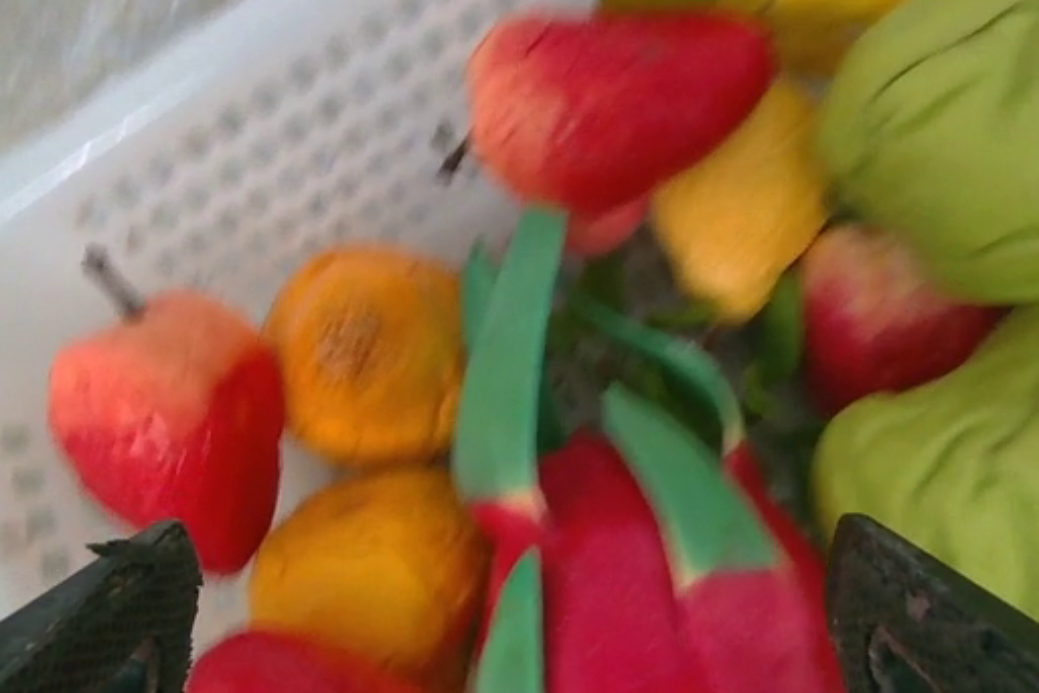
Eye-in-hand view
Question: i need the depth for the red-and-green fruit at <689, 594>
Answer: I'd say 149 mm.

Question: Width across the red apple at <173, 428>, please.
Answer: I'd say 61 mm.

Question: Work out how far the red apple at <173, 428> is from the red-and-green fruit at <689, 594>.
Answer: About 115 mm.

